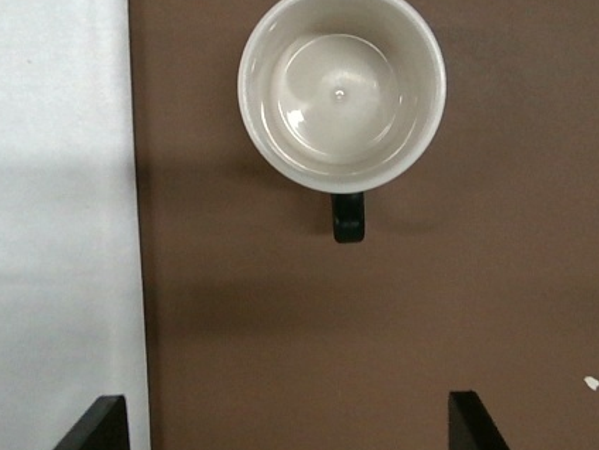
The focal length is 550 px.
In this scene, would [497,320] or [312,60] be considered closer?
[312,60]

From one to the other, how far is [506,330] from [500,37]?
183 millimetres

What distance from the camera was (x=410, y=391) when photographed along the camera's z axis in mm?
360

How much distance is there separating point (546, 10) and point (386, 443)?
0.292 m

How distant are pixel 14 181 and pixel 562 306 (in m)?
0.356

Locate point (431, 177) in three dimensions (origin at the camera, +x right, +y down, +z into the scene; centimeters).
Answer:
(8.2, -2.9, 33.3)

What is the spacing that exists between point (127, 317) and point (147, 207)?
0.243 ft

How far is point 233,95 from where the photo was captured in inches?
13.05

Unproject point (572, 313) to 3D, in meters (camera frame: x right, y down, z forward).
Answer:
(0.175, 0.057, 0.343)

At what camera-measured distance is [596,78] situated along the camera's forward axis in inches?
12.39

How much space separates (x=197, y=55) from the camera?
32.8 cm

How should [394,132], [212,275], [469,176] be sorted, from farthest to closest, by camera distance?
[212,275]
[469,176]
[394,132]

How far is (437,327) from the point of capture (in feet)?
1.151

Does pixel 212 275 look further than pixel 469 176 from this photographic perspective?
Yes

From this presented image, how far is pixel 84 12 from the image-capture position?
12.84 inches

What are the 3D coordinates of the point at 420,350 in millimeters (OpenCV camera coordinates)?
(79, 81, 355)

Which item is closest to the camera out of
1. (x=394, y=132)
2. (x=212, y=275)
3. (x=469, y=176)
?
(x=394, y=132)

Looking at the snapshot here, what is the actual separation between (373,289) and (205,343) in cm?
11.5

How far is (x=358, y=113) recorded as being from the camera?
32.4cm

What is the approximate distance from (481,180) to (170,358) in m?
0.230

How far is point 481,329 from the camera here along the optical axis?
0.349 metres

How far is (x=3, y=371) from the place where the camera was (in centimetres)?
37.5
